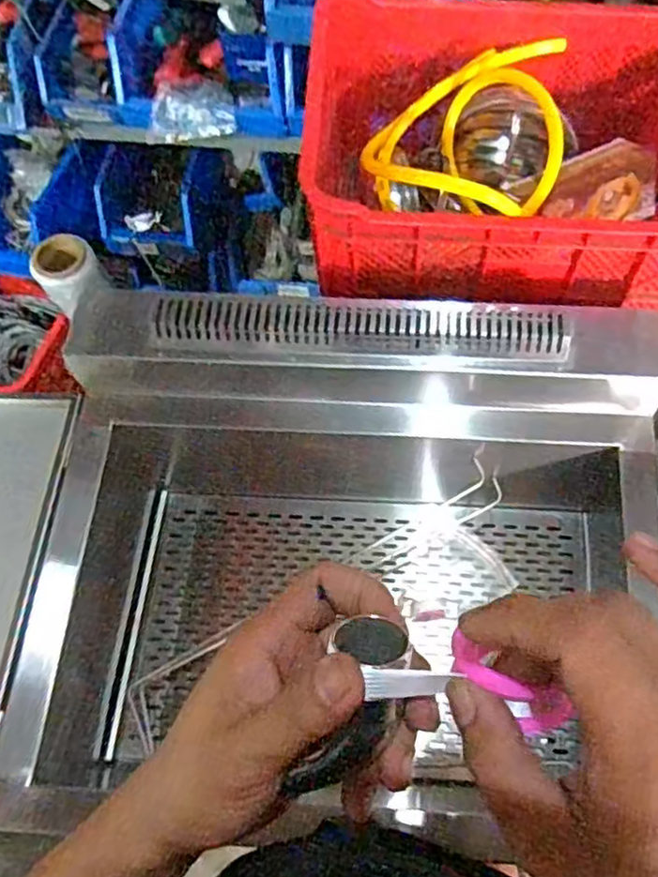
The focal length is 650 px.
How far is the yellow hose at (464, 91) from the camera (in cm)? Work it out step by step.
Endpoints: (361, 151), (563, 150)
Real size ≈ 24.5 cm
Apparent size = √((563 - 361)² + (151 - 150)²) = 202 px
Depth = focal length × real size / apparent size = 650 × 24.5 / 202 = 78.8 cm
